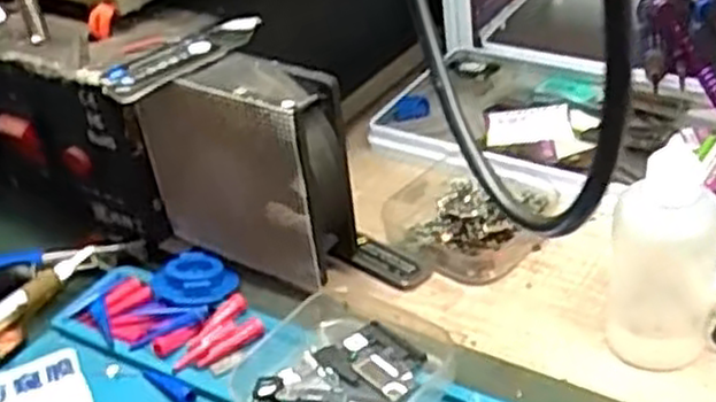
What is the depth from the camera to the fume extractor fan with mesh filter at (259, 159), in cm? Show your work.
Edge pixels: (250, 54), (250, 272)
Physical size across the line of sight ≈ 8.5 cm
Apparent size = 272 - 54 = 218 px
Focal length ≈ 880 px
Distance = focal length × physical size / apparent size = 880 × 8.5 / 218 = 34.3 cm
